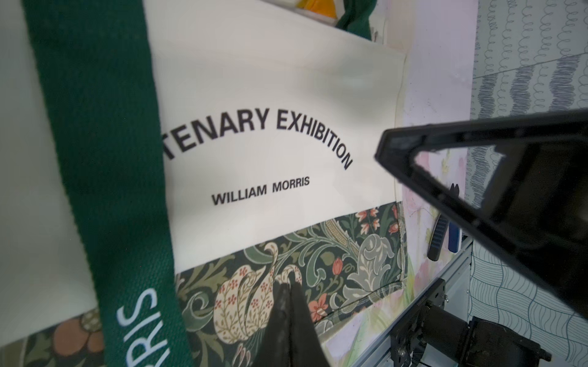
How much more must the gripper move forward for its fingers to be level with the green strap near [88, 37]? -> 3.5 cm
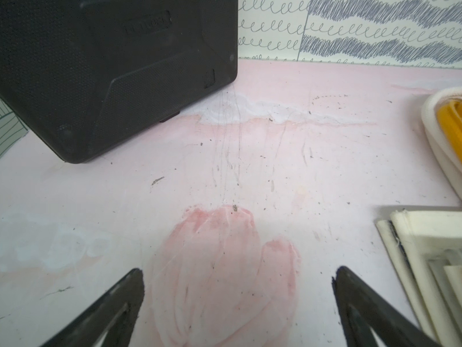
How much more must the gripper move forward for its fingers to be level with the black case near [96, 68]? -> 11.2 cm
